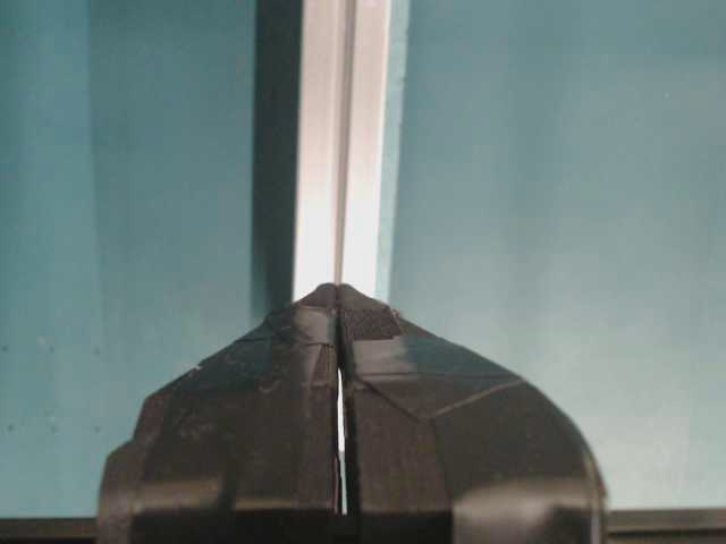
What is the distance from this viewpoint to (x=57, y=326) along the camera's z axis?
1.091ft

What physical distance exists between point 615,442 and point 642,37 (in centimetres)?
17.4

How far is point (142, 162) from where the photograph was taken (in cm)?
32.0

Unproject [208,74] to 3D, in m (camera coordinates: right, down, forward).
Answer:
(-0.062, -0.084, 0.314)

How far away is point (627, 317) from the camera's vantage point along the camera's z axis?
30.9 centimetres

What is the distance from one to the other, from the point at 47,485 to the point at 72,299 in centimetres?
9.9

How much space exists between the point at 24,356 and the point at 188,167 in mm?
118

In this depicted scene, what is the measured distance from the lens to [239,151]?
12.53 inches

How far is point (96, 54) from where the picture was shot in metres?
0.309

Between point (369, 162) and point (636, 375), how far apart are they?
0.151 metres

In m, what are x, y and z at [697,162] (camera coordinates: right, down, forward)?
(0.142, -0.043, 0.295)

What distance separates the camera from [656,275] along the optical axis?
12.06 inches

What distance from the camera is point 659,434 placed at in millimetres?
320

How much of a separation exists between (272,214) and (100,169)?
7.9 centimetres

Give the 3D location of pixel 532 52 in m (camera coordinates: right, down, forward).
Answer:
(0.075, -0.088, 0.295)

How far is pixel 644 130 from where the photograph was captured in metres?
0.294

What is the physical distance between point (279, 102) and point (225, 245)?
0.068 metres

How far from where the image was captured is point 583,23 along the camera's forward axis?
0.944 feet
